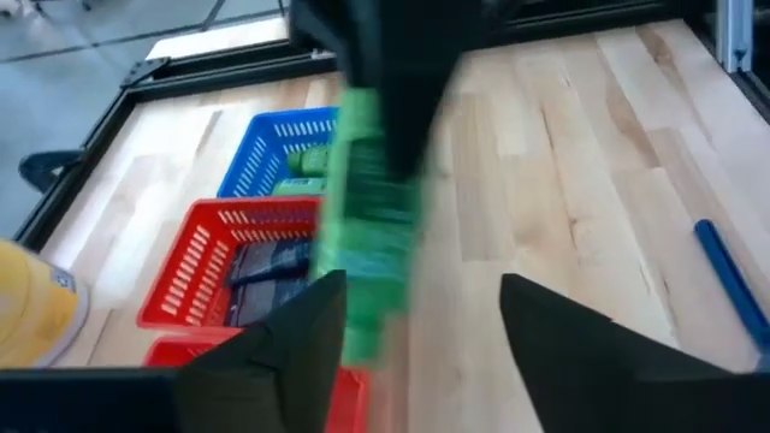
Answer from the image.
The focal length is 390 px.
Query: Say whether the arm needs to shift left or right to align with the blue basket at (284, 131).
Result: left
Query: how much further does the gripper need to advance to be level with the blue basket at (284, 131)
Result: approx. 0.310 metres
